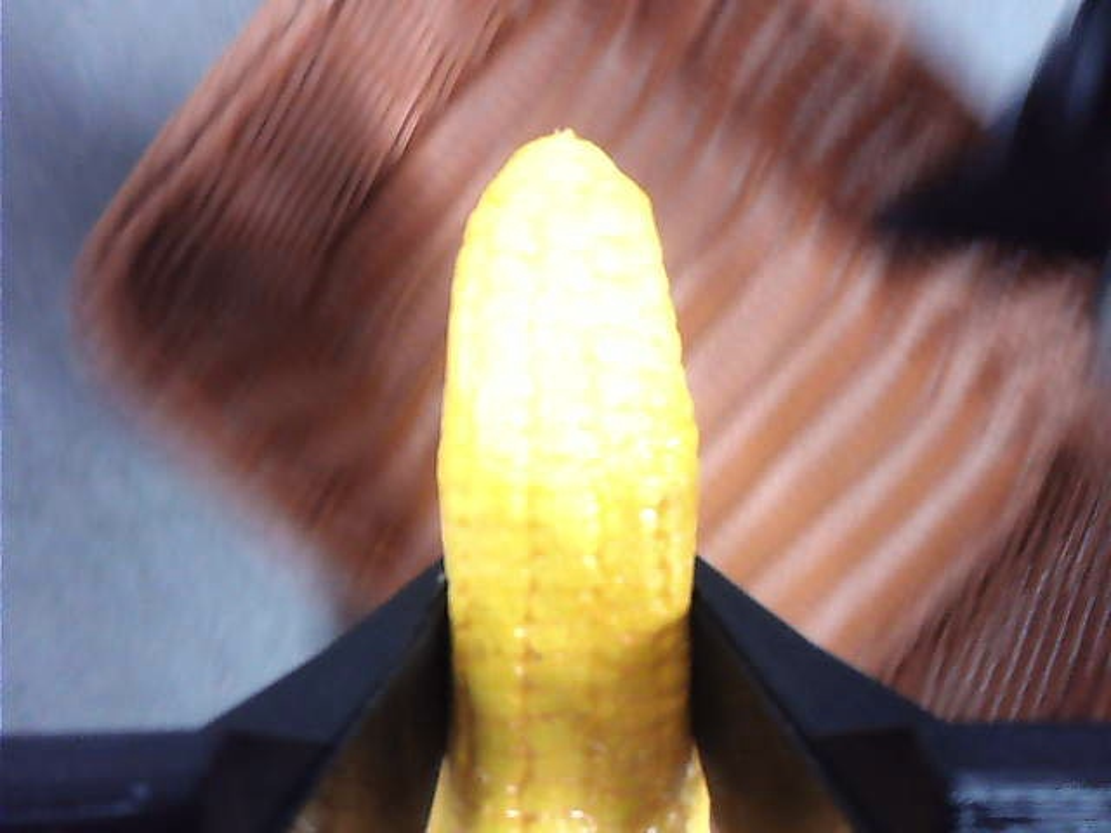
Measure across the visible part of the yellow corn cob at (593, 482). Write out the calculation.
Actual size ~ 3.4 cm
Endpoints: (440, 482), (696, 482)
Apparent size = 696 - 440 = 256 px
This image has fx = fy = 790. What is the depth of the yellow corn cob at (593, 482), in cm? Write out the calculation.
Distance = focal length * actual size / apparent size = 790 * 3.4 / 256 = 10.5 cm
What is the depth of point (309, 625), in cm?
27.8
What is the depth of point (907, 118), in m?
0.273
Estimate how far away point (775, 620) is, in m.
0.098
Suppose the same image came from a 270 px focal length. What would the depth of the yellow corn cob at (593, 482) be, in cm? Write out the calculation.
Distance = focal length * actual size / apparent size = 270 * 3.4 / 256 = 3.6 cm
